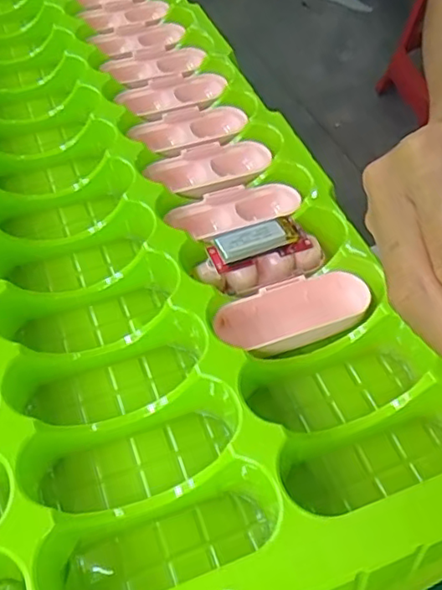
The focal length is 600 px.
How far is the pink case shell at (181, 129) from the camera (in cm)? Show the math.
Opposite edges: (134, 139), (244, 112)
Actual size ≈ 5.8 cm
Size in pixels = sqrt((244 - 134)^2 + (139 - 112)^2) = 113 px
Distance from the camera = focal length * actual size / size in pixels = 600 * 5.8 / 113 = 30.8 cm
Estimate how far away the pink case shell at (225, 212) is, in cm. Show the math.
Opposite edges: (173, 227), (297, 190)
Actual size ≈ 5.9 cm
Size in pixels = sqrt((297 - 173)^2 + (227 - 190)^2) = 129 px
Distance from the camera = focal length * actual size / size in pixels = 600 * 5.9 / 129 = 27.4 cm
